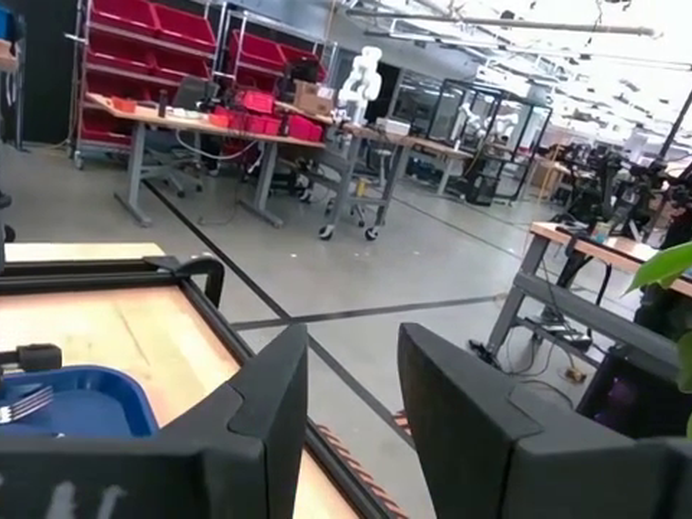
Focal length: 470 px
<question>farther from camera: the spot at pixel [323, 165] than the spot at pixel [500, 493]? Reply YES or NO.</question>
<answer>YES</answer>
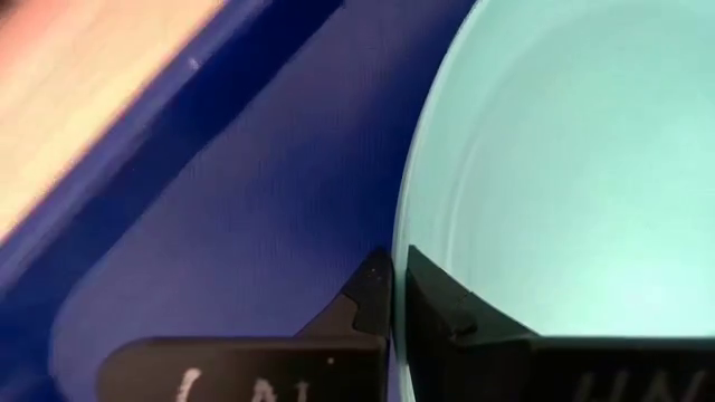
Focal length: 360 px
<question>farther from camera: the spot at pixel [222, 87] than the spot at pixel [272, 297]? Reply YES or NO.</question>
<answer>NO</answer>
